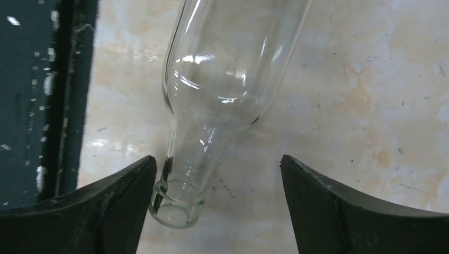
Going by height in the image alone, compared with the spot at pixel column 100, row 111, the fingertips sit lower.
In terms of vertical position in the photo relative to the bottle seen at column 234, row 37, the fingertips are further down.
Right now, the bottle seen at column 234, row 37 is 3.1 inches from the gripper tips.
